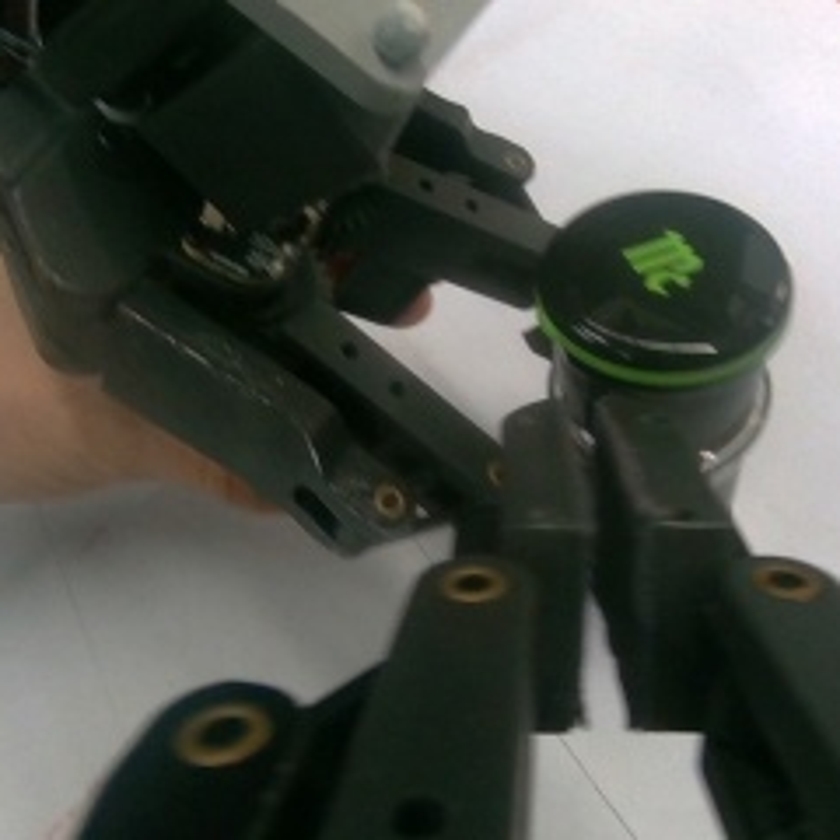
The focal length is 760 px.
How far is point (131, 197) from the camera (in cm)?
10.7
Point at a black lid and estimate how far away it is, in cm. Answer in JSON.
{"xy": [666, 281], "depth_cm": 11.8}
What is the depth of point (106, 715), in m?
0.202
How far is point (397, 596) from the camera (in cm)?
21.1
